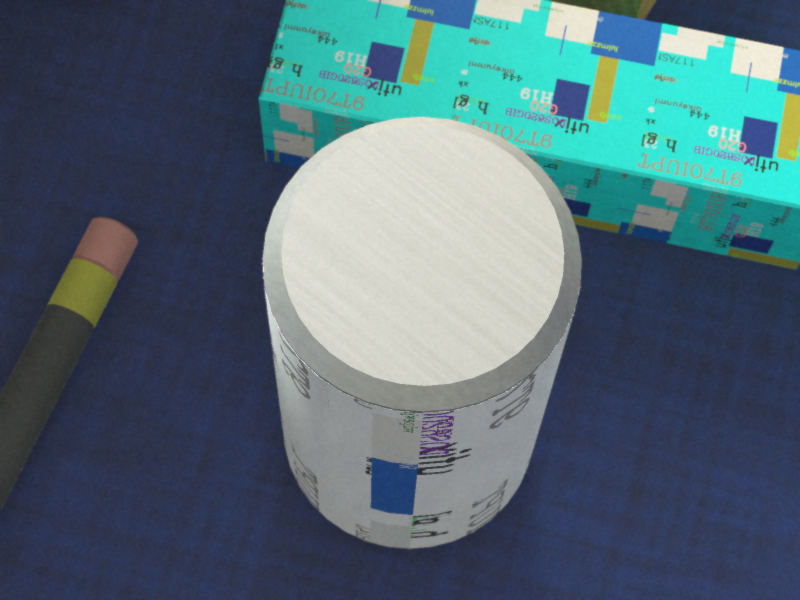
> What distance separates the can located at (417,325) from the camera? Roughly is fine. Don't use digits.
Thirty-seven centimetres
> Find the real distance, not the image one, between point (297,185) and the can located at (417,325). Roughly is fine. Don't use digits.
Four centimetres
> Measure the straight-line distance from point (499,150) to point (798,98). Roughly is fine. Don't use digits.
Thirteen centimetres
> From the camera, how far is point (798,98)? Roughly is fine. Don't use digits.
Forty-eight centimetres
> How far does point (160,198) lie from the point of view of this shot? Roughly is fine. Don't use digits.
Fifty-one centimetres
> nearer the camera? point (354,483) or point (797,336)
Point (354,483)
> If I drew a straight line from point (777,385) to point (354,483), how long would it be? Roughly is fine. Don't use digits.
Thirteen centimetres
